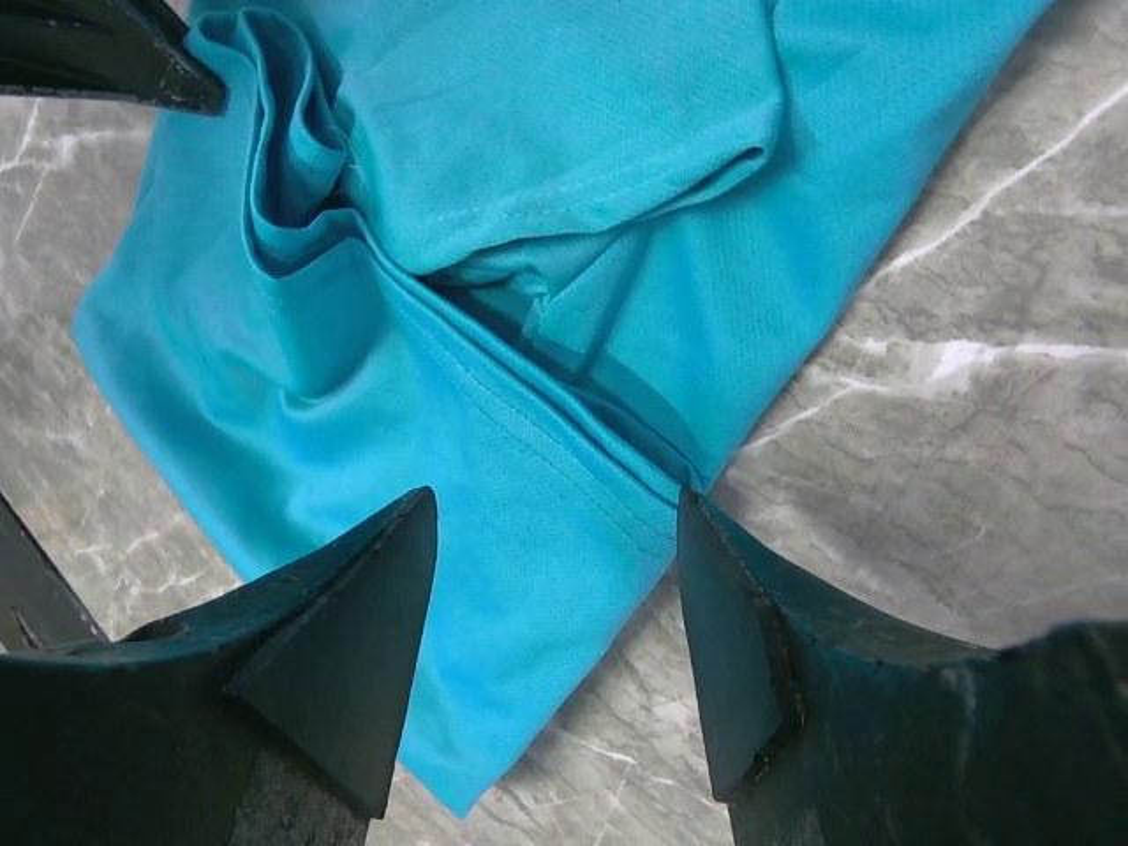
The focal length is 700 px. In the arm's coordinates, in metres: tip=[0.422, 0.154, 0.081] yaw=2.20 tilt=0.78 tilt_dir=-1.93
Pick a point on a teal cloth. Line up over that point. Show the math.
Teal cloth: at (506, 256)
Going straight down, the gripper lands at: (640, 452)
Offset right in the picture ≈ -0.041 m
Offset up in the picture ≈ 0.051 m
Picture right, in the arm's axes = (cos(yaw), sin(yaw)) = (cos(2.20), sin(2.20)) = (-0.589, 0.808)
Picture up, in the arm's axes = (-sin(yaw), cos(yaw)) = (-0.808, -0.589)
Move = offset right × picture right + offset up × picture up = -0.041 × (-0.589, 0.808) + 0.051 × (-0.808, -0.589) = (-0.017, -0.063) m
Goal = tip + move = (0.422, 0.154) + (-0.017, -0.063) = (0.405, 0.091) m
Length of the move = √((-0.017)² + (-0.063)²) = 0.065 m
Lined up to begin with (within 0.02 m)? 0.065 ≥ 0.02, so no
